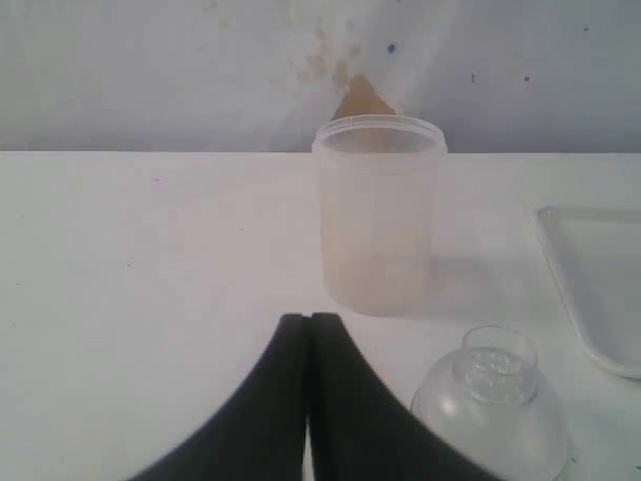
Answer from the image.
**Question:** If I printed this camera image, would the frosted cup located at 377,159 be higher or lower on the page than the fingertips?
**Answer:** higher

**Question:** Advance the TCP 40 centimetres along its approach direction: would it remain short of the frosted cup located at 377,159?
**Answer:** no

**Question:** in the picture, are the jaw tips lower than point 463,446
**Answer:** no

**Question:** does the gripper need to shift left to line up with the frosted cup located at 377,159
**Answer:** no

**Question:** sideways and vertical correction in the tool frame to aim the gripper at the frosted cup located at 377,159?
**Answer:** 4.9 centimetres right; 2.2 centimetres down

